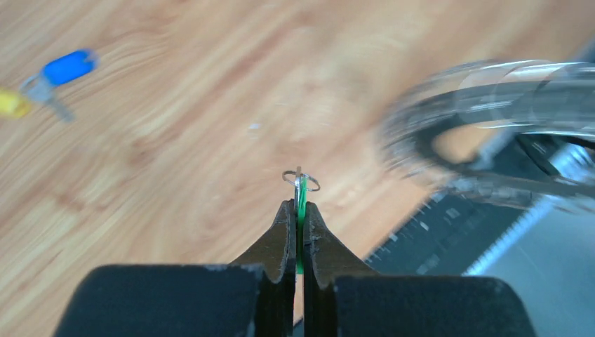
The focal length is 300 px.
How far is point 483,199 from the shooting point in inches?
15.61

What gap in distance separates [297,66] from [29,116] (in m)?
0.276

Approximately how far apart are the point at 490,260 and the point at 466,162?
0.142 m

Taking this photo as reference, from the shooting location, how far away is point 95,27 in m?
0.297

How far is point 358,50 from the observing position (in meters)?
0.346

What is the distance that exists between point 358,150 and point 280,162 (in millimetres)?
94

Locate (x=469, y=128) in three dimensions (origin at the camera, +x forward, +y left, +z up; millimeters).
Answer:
(383, -211, 54)

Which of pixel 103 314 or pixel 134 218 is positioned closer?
pixel 103 314

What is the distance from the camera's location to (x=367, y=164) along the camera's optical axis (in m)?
0.365

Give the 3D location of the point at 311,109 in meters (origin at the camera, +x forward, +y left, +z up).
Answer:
(0.345, -0.009, 0.071)

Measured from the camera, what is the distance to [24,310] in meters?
0.321

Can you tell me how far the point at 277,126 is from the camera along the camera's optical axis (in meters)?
0.341

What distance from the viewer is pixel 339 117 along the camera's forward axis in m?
0.352

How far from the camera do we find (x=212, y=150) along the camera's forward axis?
332 mm

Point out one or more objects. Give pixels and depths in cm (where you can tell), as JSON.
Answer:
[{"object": "yellow key", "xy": [12, 103]}, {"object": "green-headed key", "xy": [301, 205], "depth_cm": 13.1}, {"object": "blue key", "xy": [69, 66], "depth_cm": 29.3}, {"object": "small split ring", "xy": [300, 180]}]

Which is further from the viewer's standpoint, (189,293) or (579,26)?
(579,26)

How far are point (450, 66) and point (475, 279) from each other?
0.397 meters

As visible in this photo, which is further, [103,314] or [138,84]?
[138,84]
